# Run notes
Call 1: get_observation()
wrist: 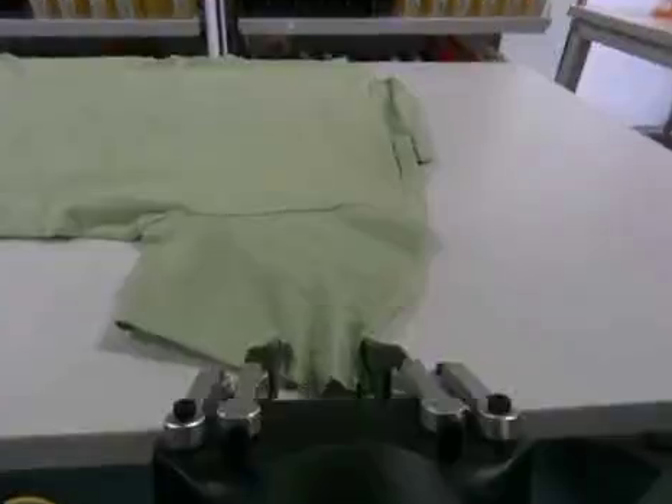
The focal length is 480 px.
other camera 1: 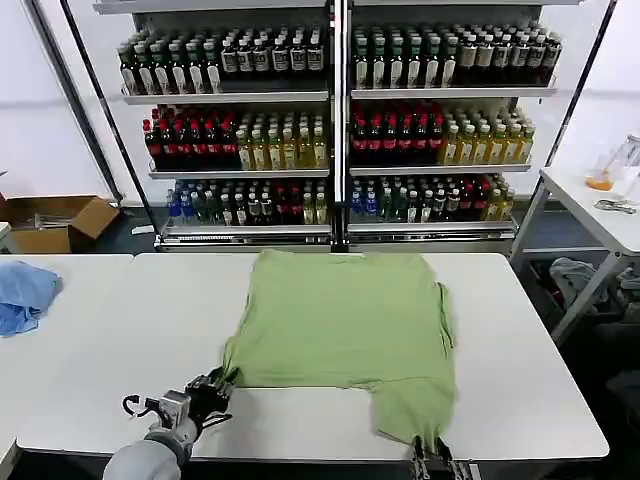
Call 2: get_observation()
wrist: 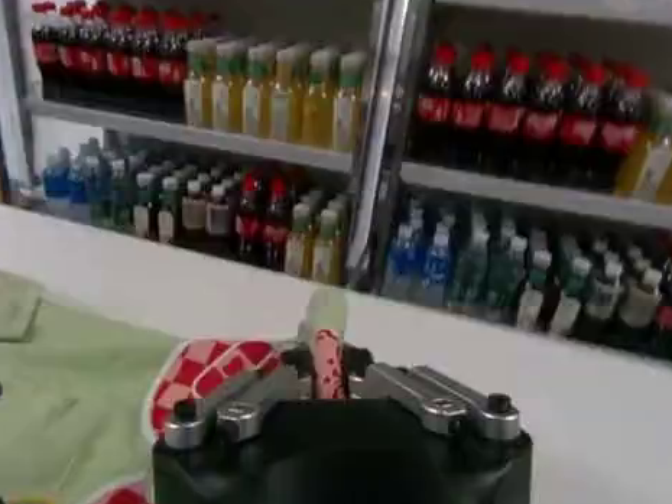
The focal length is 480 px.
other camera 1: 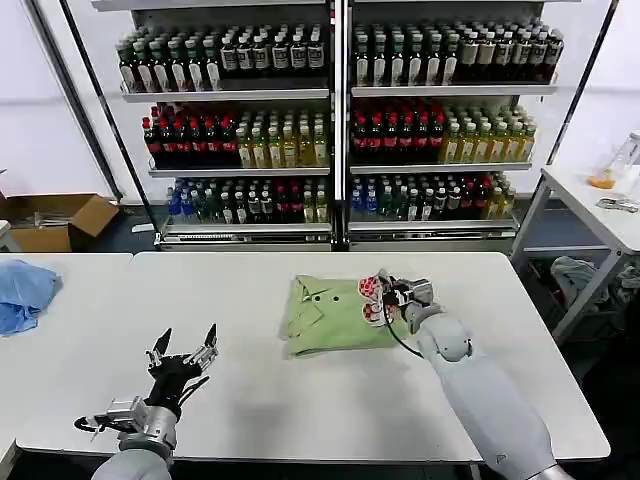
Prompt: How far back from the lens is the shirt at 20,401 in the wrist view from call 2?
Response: Around 23.7 centimetres

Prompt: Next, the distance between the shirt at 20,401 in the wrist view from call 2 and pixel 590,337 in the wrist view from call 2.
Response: Around 111.3 centimetres

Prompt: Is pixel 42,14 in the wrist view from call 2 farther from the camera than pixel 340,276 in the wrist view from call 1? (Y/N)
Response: Y

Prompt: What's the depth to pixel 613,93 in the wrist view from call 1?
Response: Around 227.5 centimetres

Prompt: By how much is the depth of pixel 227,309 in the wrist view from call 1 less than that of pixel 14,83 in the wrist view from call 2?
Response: 166.8 centimetres

